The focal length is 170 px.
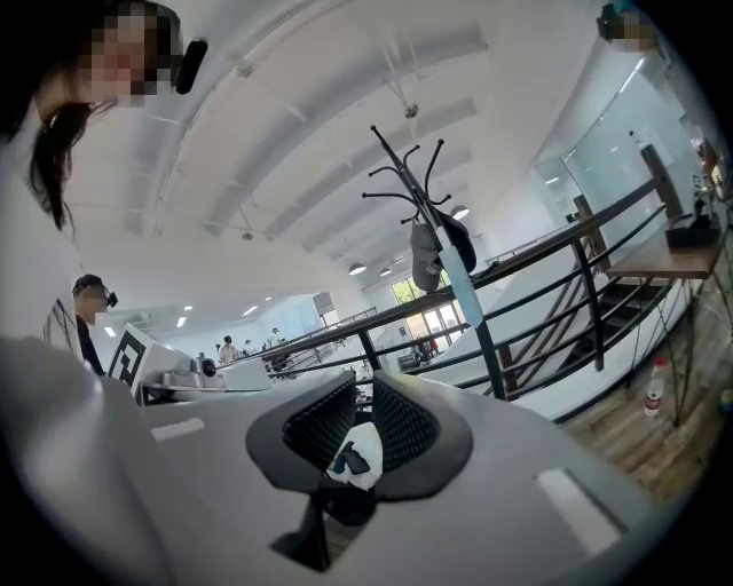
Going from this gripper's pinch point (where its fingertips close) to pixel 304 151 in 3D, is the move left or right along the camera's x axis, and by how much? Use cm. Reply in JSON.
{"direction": "left", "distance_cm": 92.6}

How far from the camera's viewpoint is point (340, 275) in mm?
6047

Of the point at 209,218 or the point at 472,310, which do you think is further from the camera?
the point at 209,218

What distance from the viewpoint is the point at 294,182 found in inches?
109.61

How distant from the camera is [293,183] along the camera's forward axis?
9.176 feet

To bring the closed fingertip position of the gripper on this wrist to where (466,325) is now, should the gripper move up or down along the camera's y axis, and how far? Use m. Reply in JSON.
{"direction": "down", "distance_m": 0.148}

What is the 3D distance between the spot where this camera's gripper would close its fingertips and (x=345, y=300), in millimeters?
5821

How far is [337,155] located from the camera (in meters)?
2.565

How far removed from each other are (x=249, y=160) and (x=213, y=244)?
2040mm

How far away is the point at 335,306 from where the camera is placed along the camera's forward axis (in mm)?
5748

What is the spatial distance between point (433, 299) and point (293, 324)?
17.816 feet

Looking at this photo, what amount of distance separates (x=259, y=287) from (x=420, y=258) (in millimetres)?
4226

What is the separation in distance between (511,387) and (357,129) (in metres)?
4.424

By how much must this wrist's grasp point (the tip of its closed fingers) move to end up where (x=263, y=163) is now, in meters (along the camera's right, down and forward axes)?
(-1.518, -1.990, 1.993)

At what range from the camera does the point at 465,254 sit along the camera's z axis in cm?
57.6

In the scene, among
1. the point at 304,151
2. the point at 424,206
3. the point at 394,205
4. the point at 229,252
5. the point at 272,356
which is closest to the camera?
the point at 424,206

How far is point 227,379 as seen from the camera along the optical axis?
0.902 meters

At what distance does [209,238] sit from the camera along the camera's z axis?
2843 mm

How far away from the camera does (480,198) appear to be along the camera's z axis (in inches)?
168.95

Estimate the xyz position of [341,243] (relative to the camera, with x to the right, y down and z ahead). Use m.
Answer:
(-0.682, -1.457, 5.385)

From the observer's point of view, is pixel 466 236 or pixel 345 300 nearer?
pixel 466 236

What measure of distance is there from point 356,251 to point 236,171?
4316mm

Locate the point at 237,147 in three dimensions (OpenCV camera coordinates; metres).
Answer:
(-1.692, -1.915, 1.623)

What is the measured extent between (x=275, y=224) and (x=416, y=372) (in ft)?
13.243

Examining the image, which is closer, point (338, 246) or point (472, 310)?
point (472, 310)

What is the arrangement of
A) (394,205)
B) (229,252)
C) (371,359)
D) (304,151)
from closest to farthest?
1. (371,359)
2. (304,151)
3. (229,252)
4. (394,205)

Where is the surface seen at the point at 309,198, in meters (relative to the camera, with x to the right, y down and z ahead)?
(-1.134, -1.921, 3.352)
